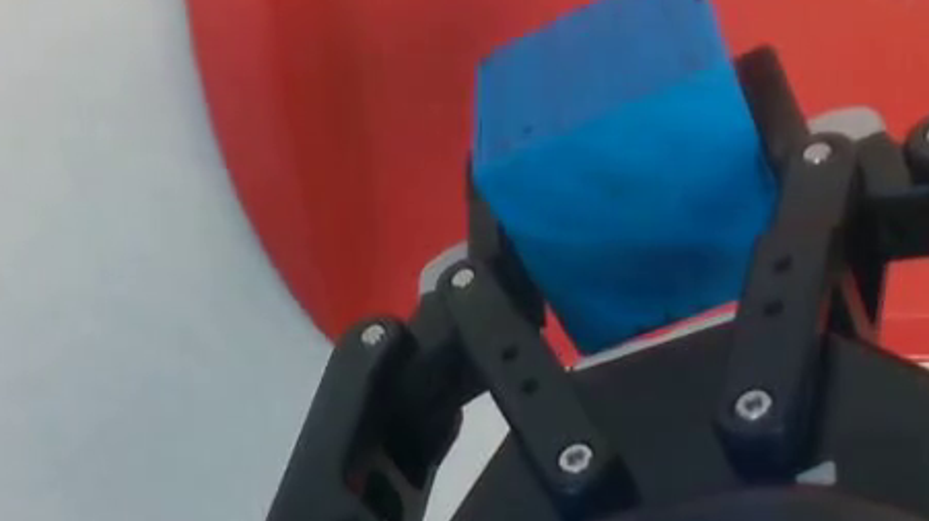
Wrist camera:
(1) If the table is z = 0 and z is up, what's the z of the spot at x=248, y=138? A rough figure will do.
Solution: Around 3 centimeters.
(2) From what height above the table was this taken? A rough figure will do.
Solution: Around 34 centimeters.
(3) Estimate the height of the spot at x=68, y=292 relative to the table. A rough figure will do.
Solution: Around 0 centimeters.
